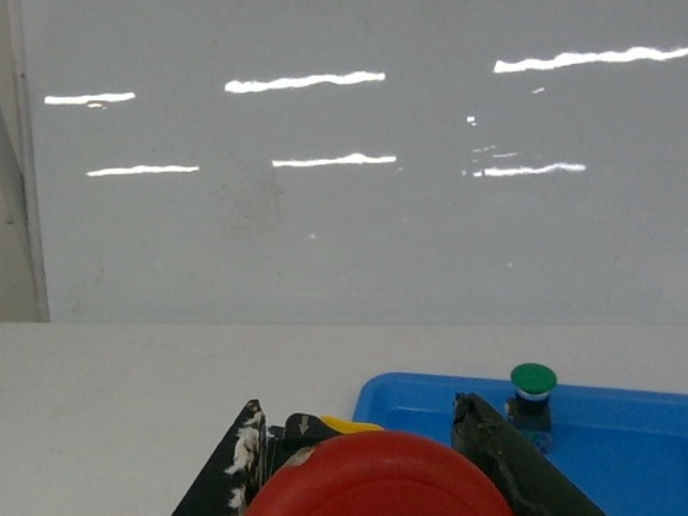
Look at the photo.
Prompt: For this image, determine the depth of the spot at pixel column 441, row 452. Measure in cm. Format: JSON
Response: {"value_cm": 7.3}

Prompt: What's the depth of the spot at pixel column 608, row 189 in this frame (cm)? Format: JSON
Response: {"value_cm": 70.0}

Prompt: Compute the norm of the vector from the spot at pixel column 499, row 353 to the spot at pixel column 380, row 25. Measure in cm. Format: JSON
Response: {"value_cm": 41.2}

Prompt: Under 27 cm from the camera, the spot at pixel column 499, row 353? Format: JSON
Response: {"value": false}

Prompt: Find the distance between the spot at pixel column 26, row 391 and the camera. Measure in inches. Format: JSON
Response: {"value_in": 26.2}

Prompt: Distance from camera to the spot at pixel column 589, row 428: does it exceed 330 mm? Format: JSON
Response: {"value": true}

